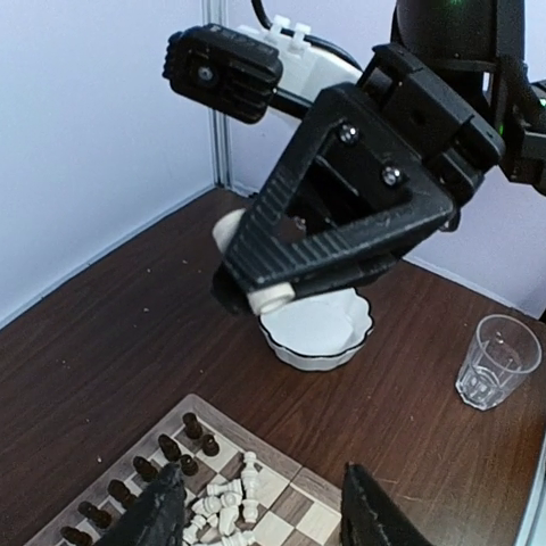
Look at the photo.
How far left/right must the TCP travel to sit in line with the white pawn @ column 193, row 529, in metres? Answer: Roughly 0.059 m to the left for the white pawn @ column 193, row 529.
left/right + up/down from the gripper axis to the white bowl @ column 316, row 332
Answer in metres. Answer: The in-plane displacement from the gripper axis to the white bowl @ column 316, row 332 amounts to 0.066 m to the right and 0.166 m down.
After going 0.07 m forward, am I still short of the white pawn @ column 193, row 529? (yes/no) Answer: Yes
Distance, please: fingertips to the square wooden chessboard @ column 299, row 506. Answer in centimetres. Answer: It's 25.7 cm.
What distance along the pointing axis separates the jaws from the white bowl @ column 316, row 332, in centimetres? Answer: 34.8 cm from the fingertips.
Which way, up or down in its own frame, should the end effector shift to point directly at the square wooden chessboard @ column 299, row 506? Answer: In the end effector's frame, the vertical direction toward the square wooden chessboard @ column 299, row 506 is down.
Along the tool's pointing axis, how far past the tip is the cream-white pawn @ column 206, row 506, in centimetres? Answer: Looks like 12.1 cm.
